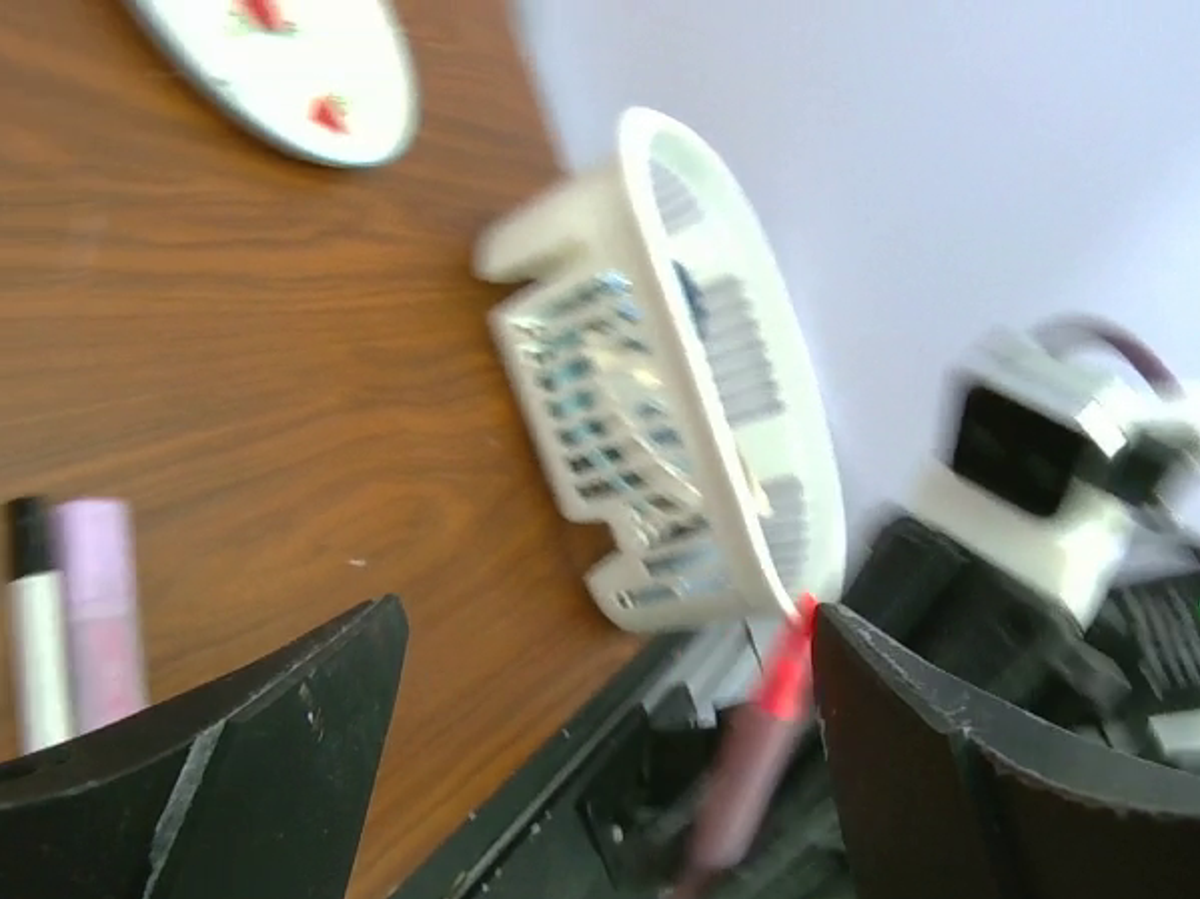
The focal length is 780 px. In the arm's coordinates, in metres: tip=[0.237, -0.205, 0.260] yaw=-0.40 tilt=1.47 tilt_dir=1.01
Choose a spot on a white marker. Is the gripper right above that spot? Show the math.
White marker: at (39, 635)
Spot straight below the gripper: left of the image
Gap right in the image ~ -0.001 m
Gap up in the image ~ 0.042 m
Image right, in the arm's axes = (cos(yaw), sin(yaw)) = (cos(-0.40), sin(-0.40)) = (0.921, -0.389)
Image up, in the arm's axes = (-sin(yaw), cos(yaw)) = (0.389, 0.921)
Move = gap right * image right + gap up * image up = -0.001 * (0.921, -0.389) + 0.042 * (0.389, 0.921) = (0.015, 0.039) m
Goal = tip + move = (0.237, -0.205) + (0.015, 0.039) = (0.252, -0.166) m
Length of the move = sqrt(0.015**2 + 0.039**2) = 0.042 m
Lined up (within 0.02 m)? 0.042 >= 0.02, so no
